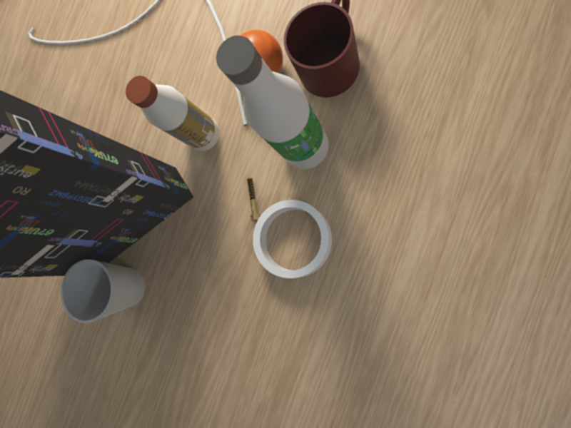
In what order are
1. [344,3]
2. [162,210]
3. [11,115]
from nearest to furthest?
[11,115] < [344,3] < [162,210]

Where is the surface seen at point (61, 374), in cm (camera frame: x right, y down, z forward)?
(-31.8, 22.9, 56.2)

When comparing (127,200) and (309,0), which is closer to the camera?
(127,200)

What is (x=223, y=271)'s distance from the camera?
1.691 feet

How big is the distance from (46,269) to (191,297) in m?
0.176

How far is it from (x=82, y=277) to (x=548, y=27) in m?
0.632

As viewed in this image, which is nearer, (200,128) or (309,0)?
(200,128)

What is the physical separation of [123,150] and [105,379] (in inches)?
12.71

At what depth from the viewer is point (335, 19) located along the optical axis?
1.514 feet

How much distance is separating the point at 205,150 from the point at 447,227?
1.069ft

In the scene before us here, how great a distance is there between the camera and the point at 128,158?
0.436 metres

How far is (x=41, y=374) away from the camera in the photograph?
57.2 cm

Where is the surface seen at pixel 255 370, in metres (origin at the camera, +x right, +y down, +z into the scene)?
(-0.037, 0.193, 0.488)

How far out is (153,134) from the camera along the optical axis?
57.1cm

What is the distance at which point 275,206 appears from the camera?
48.2 cm

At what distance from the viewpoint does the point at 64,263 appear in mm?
490

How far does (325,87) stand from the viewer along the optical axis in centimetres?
47.7
